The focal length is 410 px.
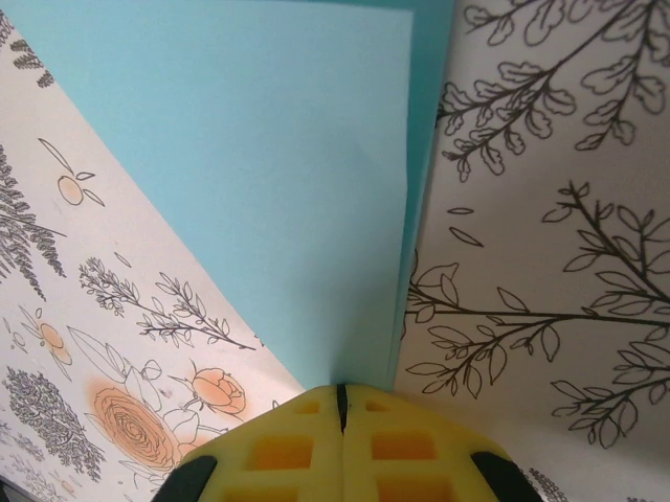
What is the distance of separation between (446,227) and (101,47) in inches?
2.95

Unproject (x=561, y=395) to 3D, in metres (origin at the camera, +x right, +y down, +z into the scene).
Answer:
(0.039, 0.026, 0.071)

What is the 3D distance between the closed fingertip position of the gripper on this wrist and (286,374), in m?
0.016

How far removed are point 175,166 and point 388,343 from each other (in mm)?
57

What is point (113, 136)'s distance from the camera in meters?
0.089

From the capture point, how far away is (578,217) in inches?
2.29

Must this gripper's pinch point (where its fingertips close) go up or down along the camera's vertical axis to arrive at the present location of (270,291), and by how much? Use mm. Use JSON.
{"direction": "up", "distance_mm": 27}

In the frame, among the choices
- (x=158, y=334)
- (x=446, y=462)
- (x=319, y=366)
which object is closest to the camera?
(x=446, y=462)

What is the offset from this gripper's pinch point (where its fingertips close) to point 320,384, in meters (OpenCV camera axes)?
(-0.005, -0.005, 0.001)

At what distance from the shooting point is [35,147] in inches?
4.01

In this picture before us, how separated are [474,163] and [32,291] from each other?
5.65 inches

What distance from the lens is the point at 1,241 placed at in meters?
0.128

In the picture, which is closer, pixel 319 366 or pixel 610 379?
pixel 610 379

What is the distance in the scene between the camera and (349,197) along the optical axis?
70 millimetres

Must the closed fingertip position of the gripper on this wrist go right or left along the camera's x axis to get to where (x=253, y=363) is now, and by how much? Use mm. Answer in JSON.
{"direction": "left", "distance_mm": 22}

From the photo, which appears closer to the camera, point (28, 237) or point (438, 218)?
point (438, 218)

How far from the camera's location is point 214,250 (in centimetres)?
9.0

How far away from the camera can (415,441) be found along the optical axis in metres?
0.071

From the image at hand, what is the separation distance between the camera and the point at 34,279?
13.0 cm

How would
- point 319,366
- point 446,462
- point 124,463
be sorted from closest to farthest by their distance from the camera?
1. point 446,462
2. point 319,366
3. point 124,463

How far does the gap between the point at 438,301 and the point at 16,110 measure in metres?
0.109

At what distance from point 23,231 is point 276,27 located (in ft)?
0.347

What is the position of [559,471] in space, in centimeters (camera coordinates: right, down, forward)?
(4.3, 4.3, 7.8)

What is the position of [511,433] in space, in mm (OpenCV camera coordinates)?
(34, 36, 79)

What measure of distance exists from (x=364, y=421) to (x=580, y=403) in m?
0.038

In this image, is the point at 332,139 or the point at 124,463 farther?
the point at 124,463

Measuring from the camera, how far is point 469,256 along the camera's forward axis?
6.7cm
